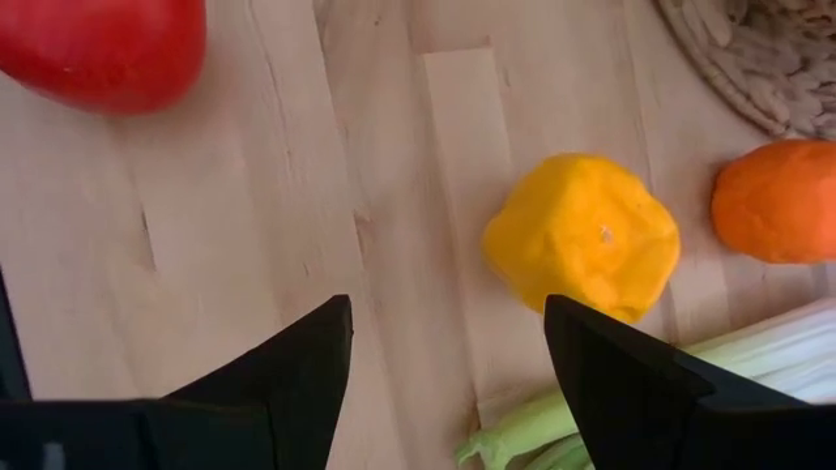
A vertical partition drawn in the image halfway between the yellow fruit at (x=581, y=234) and the red fruit at (x=106, y=52) splits the picture in two. Which part holds the red fruit at (x=106, y=52): left or right?
(A) right (B) left
B
Which way in the image would the red fruit at (x=106, y=52) need to slide to cover the yellow fruit at (x=581, y=234), right or left?
(A) right (B) left
A
